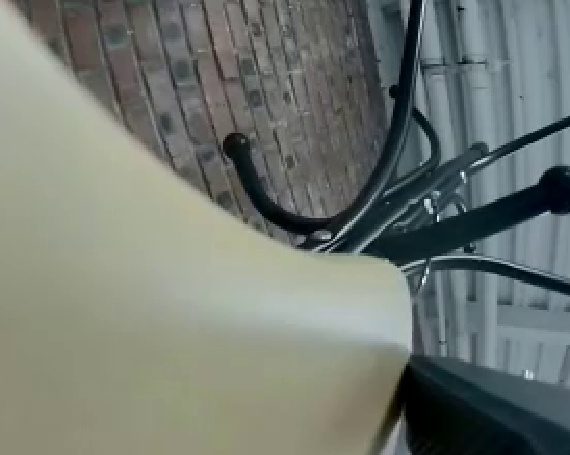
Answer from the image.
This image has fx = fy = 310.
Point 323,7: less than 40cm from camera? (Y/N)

N

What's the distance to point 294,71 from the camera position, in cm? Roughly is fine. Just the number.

85

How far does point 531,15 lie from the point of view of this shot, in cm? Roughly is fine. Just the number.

94

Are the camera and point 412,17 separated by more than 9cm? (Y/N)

Y

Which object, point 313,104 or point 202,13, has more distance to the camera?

point 313,104

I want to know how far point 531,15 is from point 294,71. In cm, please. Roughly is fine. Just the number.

117

